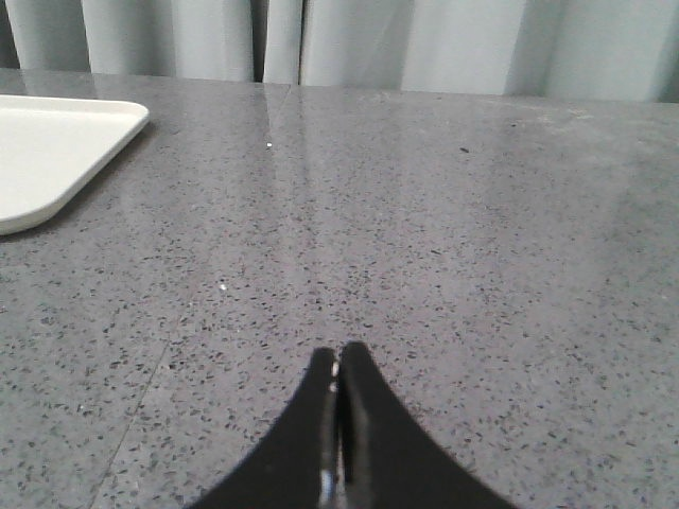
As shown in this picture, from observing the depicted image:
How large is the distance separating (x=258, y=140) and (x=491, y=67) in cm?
30.1

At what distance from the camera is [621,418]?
19.4 cm

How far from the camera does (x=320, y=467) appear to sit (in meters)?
0.069

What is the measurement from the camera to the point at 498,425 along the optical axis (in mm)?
188

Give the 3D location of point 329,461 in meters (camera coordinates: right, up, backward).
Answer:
(-0.001, -0.030, -0.072)

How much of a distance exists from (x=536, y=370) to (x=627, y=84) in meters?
0.503

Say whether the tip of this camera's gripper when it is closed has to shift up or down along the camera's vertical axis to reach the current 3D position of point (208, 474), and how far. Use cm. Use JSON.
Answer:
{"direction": "down", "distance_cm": 4.1}

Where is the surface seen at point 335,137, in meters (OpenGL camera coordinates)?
(0.000, 0.090, -0.445)

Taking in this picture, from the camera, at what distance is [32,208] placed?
0.282 metres

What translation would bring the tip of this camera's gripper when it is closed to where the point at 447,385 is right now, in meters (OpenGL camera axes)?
(0.040, -0.024, -0.087)

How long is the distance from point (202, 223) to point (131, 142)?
14.9 cm

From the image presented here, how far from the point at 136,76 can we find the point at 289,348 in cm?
48.1

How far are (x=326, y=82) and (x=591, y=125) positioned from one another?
0.281 metres

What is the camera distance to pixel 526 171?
399 millimetres

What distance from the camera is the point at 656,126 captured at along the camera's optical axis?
1.684ft

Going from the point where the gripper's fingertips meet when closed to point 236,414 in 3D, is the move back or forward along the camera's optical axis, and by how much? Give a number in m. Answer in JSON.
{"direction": "forward", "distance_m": 0.070}

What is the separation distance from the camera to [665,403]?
0.201 m

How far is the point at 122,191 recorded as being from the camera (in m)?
0.336

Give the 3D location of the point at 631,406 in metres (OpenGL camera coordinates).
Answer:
(0.112, -0.062, -0.199)

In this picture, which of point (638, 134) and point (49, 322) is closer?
point (49, 322)

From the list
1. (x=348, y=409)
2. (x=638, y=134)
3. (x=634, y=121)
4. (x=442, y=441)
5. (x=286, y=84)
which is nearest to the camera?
(x=348, y=409)

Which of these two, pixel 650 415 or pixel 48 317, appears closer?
pixel 650 415

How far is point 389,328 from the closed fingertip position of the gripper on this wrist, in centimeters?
11.7

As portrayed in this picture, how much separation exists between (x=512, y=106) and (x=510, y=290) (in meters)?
0.351

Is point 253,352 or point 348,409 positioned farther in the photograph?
point 253,352

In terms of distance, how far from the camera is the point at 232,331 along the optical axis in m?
0.225

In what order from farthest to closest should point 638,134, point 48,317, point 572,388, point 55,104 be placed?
1. point 638,134
2. point 55,104
3. point 48,317
4. point 572,388
